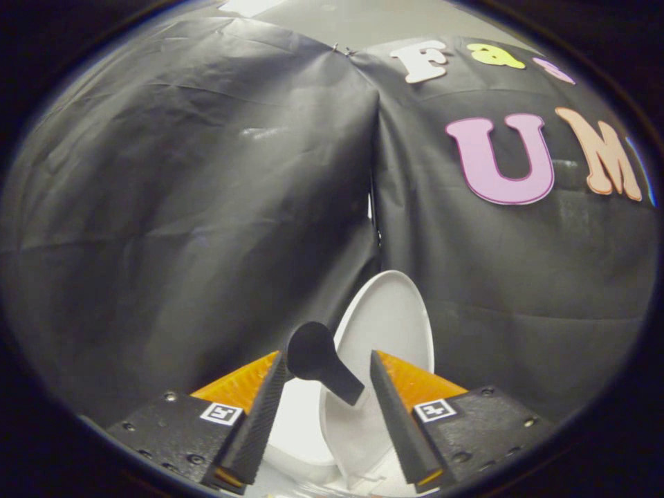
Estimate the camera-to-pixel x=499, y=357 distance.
38.4 cm
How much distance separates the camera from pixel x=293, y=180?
41.9 cm
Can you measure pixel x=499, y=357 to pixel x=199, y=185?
80.4 cm
